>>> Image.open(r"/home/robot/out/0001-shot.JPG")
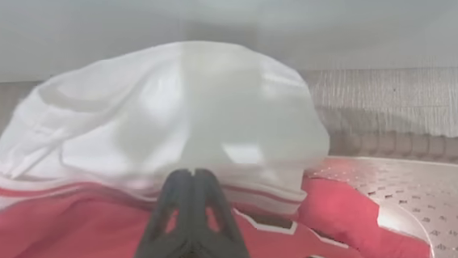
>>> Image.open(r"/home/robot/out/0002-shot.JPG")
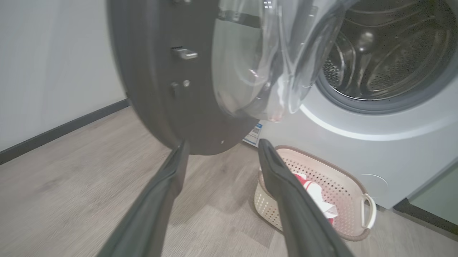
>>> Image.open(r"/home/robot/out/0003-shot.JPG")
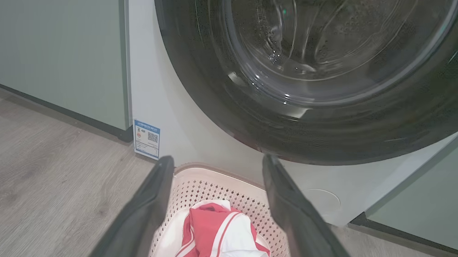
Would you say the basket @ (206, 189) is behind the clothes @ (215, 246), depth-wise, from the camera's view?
yes

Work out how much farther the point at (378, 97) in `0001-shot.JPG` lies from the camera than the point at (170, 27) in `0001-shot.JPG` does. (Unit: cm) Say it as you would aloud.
twelve centimetres

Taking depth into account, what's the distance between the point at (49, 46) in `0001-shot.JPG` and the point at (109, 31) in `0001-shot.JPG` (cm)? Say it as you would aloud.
five centimetres

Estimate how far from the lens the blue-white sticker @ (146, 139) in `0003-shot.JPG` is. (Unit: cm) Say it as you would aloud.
fifty-nine centimetres

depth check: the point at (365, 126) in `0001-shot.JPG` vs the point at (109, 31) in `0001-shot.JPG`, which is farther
the point at (365, 126) in `0001-shot.JPG`

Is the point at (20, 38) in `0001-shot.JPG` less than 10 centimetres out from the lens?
no

